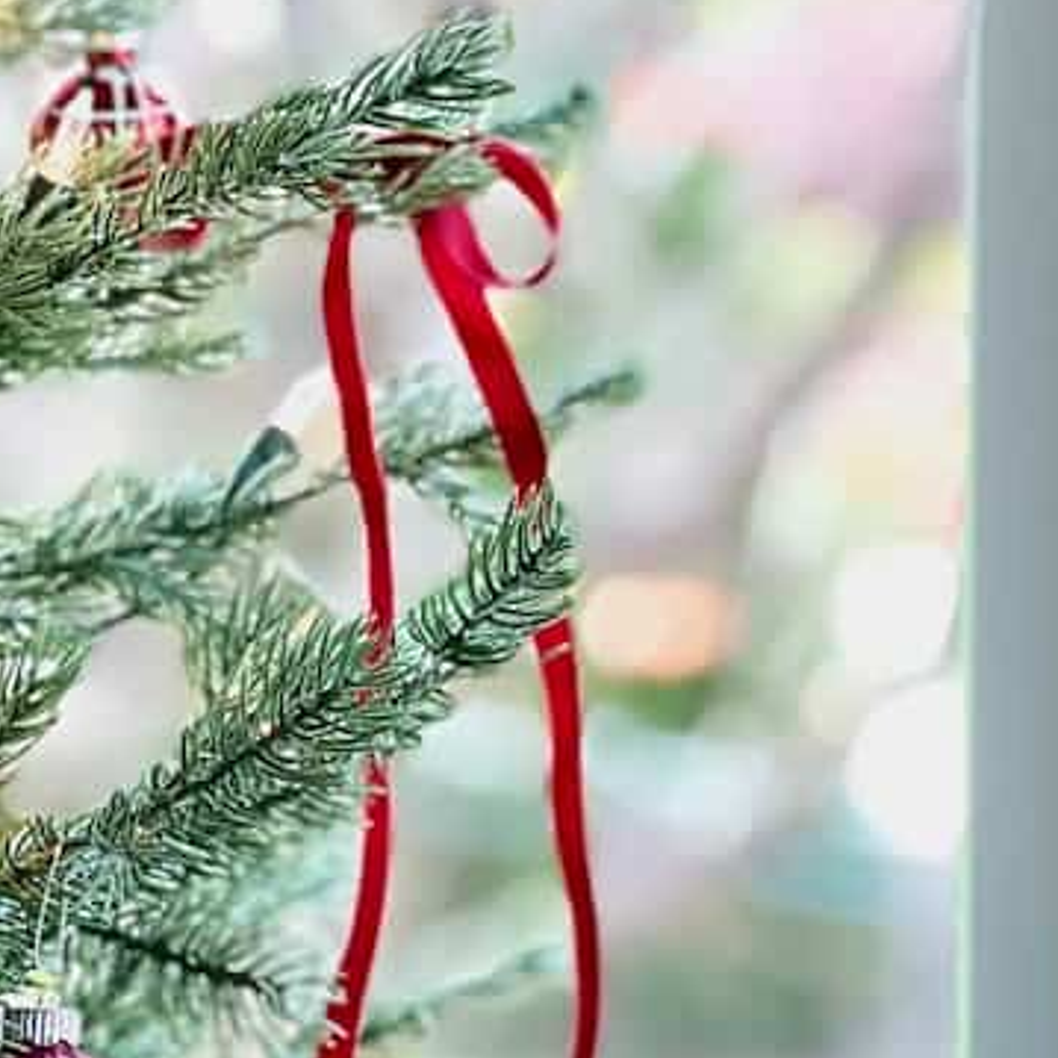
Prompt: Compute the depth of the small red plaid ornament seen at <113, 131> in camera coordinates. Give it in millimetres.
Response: Somewhere near 1113mm.

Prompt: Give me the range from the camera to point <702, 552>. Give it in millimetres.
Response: Somewhere near 1579mm.

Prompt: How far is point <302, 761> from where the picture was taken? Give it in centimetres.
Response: Its depth is about 98.6cm.

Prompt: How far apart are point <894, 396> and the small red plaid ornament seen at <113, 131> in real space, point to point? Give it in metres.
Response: About 0.511m.

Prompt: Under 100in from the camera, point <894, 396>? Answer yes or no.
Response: yes

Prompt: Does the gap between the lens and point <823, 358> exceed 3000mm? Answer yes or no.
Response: no

